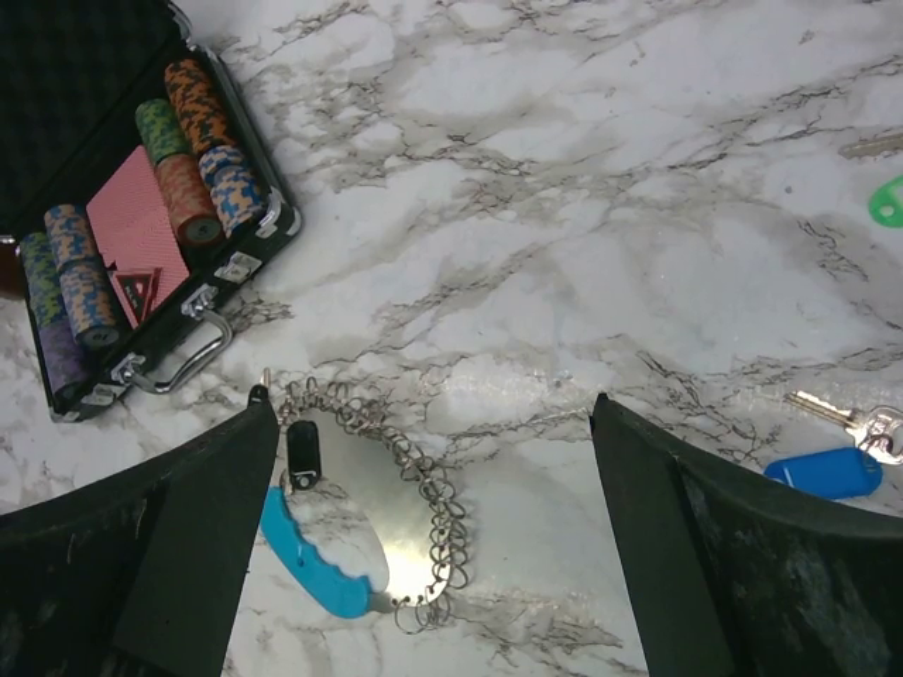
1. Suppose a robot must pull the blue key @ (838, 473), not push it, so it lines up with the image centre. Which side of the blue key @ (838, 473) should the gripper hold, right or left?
left
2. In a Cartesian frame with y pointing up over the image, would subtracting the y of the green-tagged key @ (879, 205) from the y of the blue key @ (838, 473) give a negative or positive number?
negative
